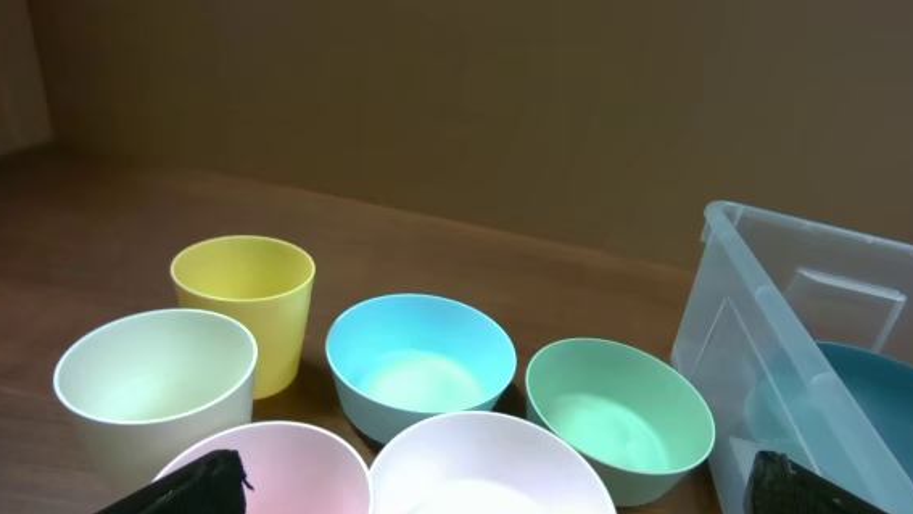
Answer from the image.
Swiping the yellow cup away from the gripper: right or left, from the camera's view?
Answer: left
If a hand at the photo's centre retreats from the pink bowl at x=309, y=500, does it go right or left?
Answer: right
